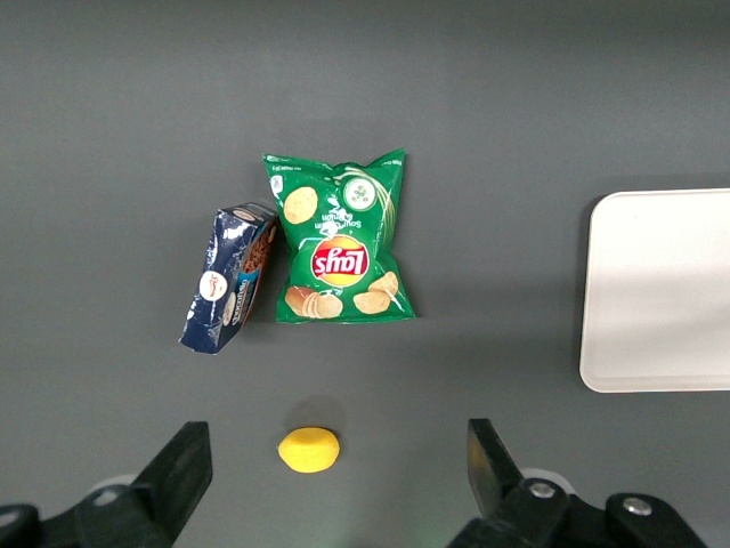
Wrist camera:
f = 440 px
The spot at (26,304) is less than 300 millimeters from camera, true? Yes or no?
no
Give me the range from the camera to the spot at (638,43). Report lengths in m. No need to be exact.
0.49 meters, roughly.
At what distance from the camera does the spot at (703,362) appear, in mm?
Estimated at 575 millimeters.
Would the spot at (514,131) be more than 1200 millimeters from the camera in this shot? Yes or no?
no
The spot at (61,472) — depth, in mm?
623 millimeters.
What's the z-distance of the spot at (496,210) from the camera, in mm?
I'd estimate 533 millimeters.
